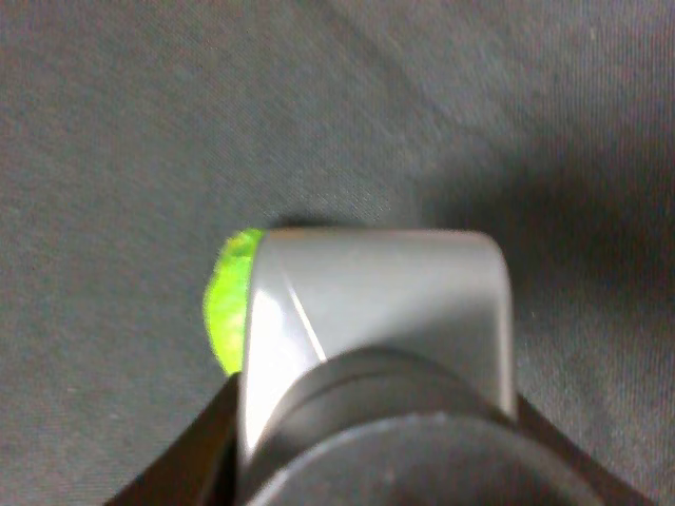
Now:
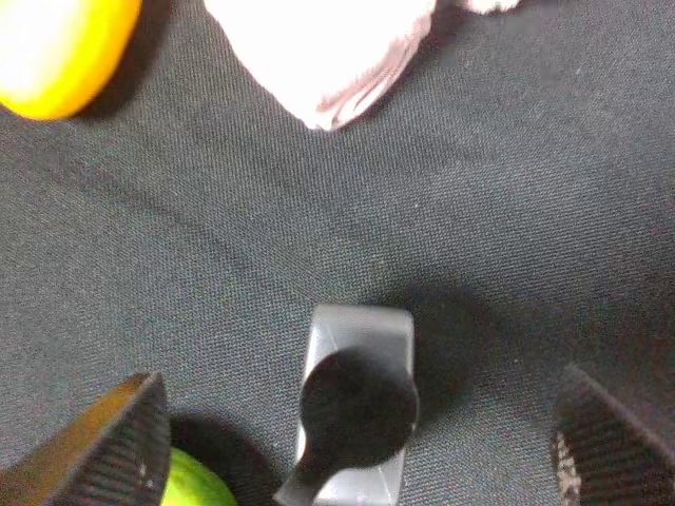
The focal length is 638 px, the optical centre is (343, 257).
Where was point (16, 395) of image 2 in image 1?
[149, 180]
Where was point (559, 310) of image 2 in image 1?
out of view
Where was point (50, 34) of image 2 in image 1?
out of view
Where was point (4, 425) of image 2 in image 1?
[136, 208]
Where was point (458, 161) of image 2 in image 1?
out of view
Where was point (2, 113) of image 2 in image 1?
out of view
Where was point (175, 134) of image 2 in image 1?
out of view
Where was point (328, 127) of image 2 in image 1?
out of view
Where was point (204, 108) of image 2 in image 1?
out of view
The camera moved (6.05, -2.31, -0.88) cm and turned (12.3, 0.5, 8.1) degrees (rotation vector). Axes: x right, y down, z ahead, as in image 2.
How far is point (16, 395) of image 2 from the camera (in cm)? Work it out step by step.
Same point in image 1: (149, 180)
Lens distortion: small
Corrected for the turn = (149, 180) rotated by (-12.3, -0.5, -8.1) degrees = (143, 346)
Shift in x = 143 − 16 = 127 px
Pixels from centre = 143 − 343 = -200 px
Depth = (focal length × move right − pixels from centre × move ahead) ÷ shift = (638 × 6.05 − (-200) × (-0.88)) ÷ 127 = (3859.9 − 176) ÷ 127 = 3683.9 ÷ 127 = 29.0 cm
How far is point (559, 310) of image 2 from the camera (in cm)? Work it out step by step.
Same point in image 1: out of view, so can't triangulate
Depth by eye ≈ 29.3 cm
